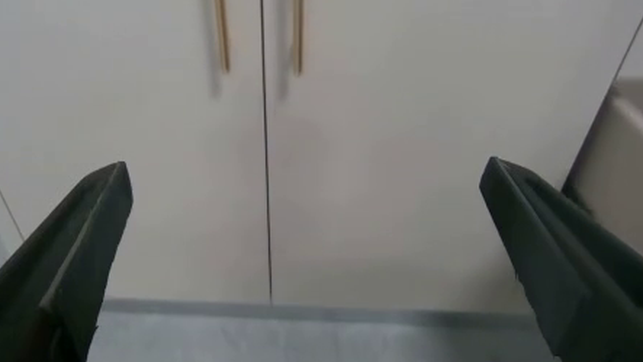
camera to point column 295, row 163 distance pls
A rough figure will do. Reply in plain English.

I'd estimate 67 cm.

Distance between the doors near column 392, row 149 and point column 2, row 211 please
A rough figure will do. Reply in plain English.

Close to 61 cm.

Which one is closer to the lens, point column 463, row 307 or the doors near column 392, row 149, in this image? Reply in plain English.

That would be the doors near column 392, row 149.

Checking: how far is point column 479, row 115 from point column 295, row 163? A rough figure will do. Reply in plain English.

Roughly 25 cm in a straight line.

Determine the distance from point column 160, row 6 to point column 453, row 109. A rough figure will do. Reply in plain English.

Around 38 cm.

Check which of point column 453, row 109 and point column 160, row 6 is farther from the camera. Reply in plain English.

That would be point column 453, row 109.

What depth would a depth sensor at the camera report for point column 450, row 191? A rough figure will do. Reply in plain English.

It's 71 cm away.

